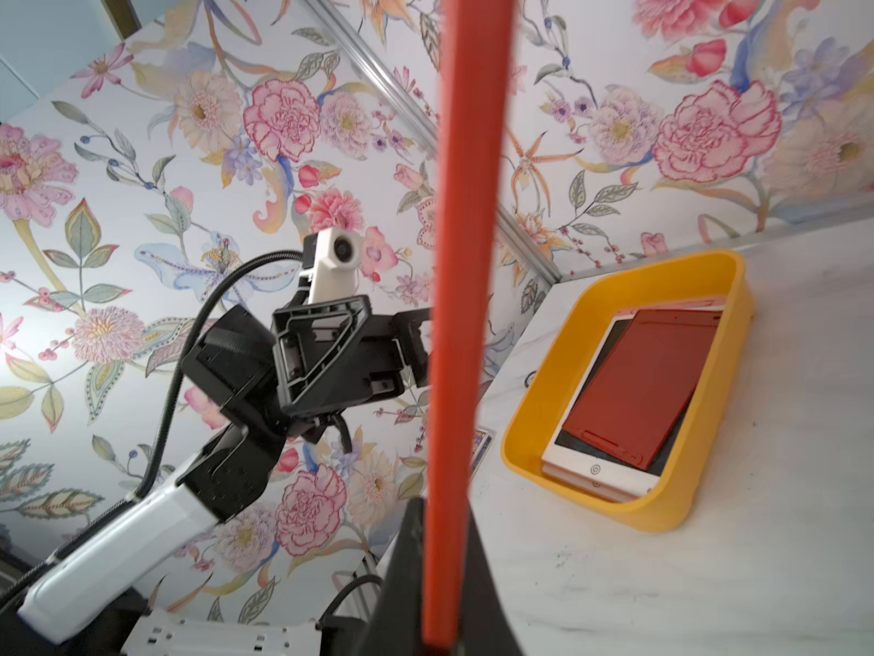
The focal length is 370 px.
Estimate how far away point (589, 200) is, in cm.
73.2
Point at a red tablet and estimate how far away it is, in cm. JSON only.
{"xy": [632, 402], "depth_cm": 49.5}
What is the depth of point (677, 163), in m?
0.574
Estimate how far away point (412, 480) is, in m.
0.817
